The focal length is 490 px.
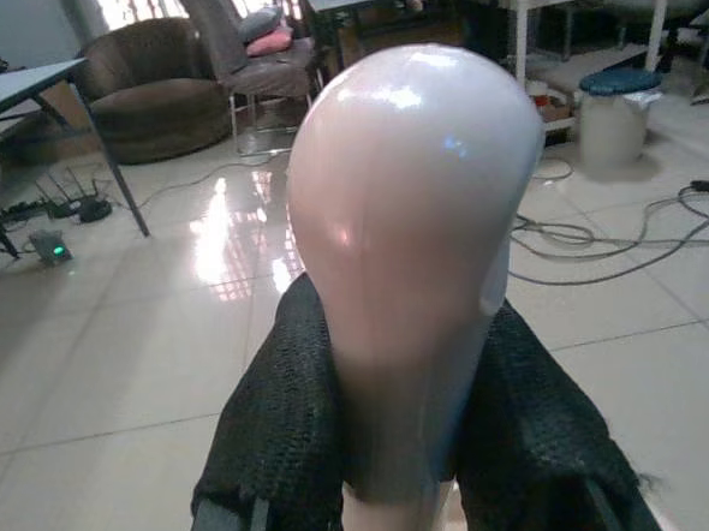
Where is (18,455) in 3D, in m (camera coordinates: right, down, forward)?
(-0.703, 0.399, 1.013)

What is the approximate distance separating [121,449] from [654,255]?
128.6 centimetres

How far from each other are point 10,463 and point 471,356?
125.4cm

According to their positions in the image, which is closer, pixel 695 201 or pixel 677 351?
pixel 677 351

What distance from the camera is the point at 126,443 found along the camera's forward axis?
39.03 inches

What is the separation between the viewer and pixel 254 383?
0.221 ft

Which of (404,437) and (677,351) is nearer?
(404,437)

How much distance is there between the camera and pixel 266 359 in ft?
0.225

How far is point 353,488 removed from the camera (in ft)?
0.258

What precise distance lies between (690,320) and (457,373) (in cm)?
118.2

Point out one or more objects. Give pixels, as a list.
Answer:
- broom handle [411,209]

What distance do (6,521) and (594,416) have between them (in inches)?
45.63

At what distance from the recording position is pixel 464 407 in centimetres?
6.9

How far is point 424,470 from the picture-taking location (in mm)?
73

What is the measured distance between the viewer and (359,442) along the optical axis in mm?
69

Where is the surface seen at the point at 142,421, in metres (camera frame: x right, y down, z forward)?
(-0.451, 0.331, 1.033)

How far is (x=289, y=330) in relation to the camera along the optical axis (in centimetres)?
7.0

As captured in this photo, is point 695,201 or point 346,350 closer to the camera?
point 346,350
